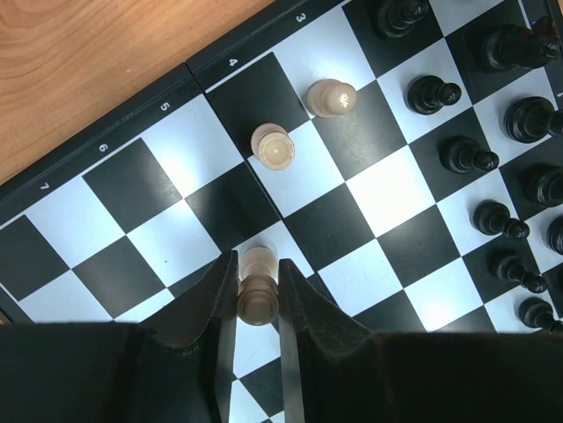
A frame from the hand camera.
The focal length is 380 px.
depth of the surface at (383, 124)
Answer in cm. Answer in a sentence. The camera sees the surface at (383, 124) at a depth of 16.6 cm.
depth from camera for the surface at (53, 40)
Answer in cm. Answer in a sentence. In this image, the depth of the surface at (53, 40) is roughly 15.6 cm.
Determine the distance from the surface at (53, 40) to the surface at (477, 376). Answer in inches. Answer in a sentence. The real-world distance between the surface at (53, 40) and the surface at (477, 376) is approximately 7.5 in.
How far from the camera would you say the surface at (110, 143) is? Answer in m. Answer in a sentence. The surface at (110, 143) appears at a camera distance of 0.156 m.
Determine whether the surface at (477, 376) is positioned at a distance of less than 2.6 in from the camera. yes
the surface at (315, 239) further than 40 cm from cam no
